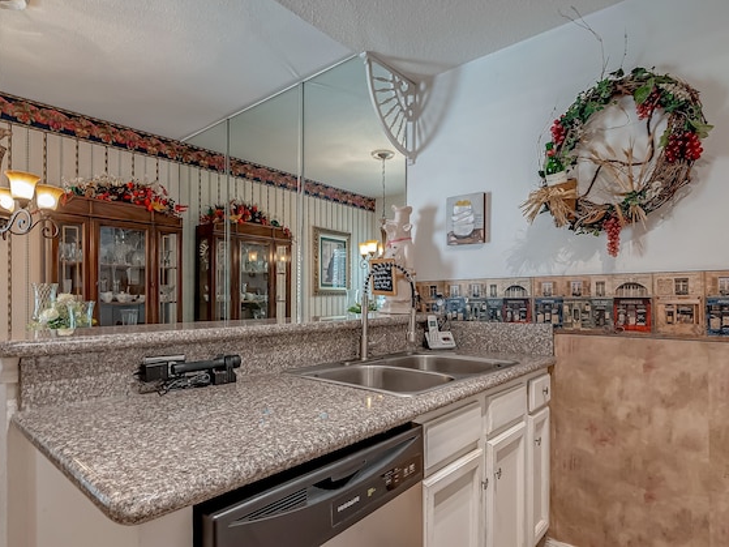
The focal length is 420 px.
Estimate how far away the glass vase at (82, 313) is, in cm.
190.9
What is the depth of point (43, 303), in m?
2.070
